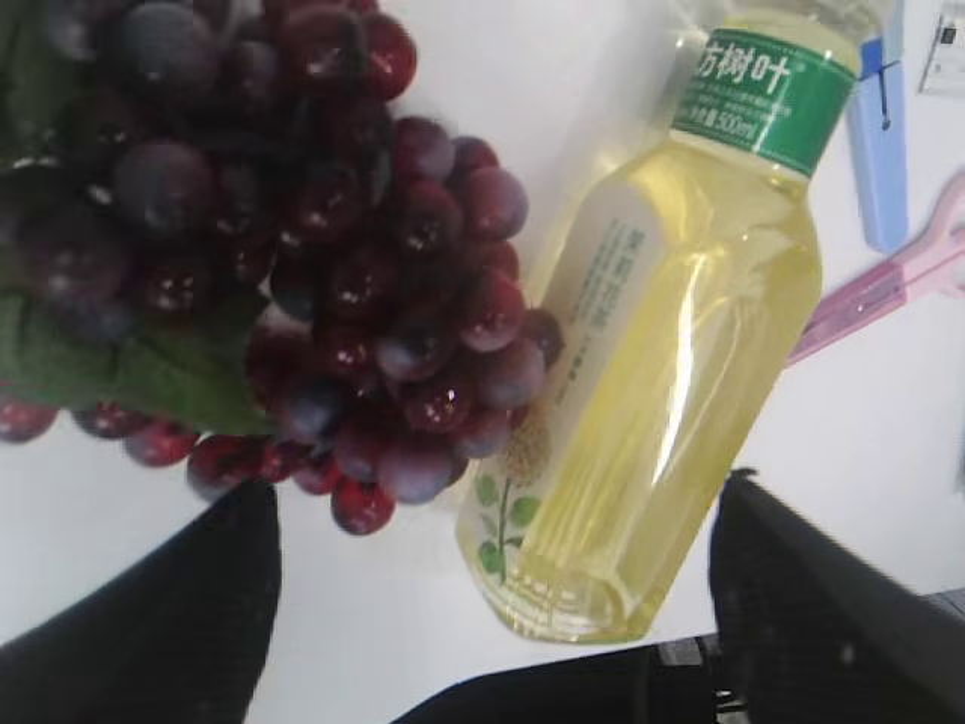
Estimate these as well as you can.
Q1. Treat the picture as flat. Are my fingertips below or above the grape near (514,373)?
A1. Below

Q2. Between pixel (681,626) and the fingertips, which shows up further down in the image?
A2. Pixel (681,626)

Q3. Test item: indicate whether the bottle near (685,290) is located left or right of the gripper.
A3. right

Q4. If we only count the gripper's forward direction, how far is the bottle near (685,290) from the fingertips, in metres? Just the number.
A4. 0.080

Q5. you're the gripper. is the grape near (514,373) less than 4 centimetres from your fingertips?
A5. No

